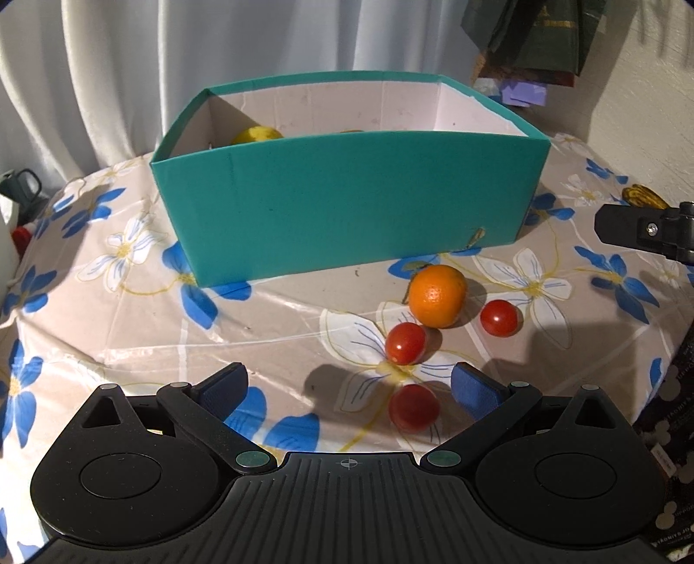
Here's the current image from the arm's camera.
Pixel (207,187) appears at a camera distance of 6.9 inches.
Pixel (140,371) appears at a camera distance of 7.3 inches.
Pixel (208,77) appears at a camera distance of 15.6 inches.
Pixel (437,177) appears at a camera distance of 8.1 inches.
